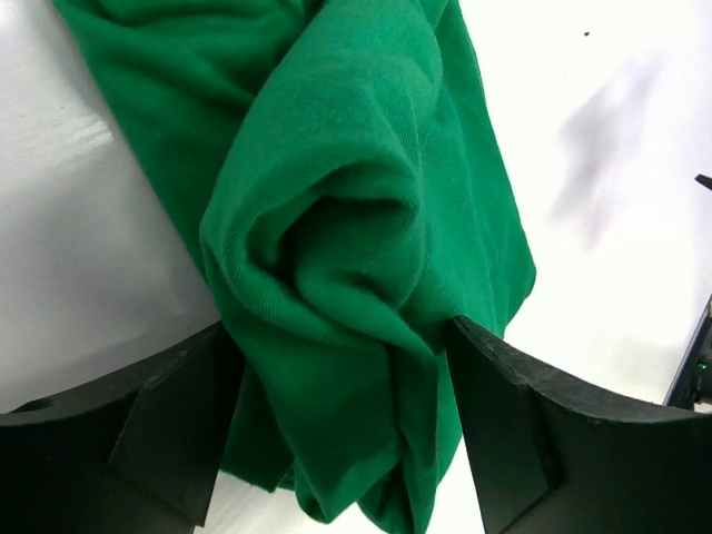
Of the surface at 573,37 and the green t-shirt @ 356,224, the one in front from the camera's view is the green t-shirt @ 356,224.
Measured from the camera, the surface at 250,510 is 0.163 m away.
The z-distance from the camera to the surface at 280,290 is 0.097 m.
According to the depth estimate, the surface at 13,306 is 0.109 m from the camera.
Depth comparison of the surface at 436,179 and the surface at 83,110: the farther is the surface at 436,179.
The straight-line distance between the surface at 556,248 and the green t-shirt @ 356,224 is 0.243 m.
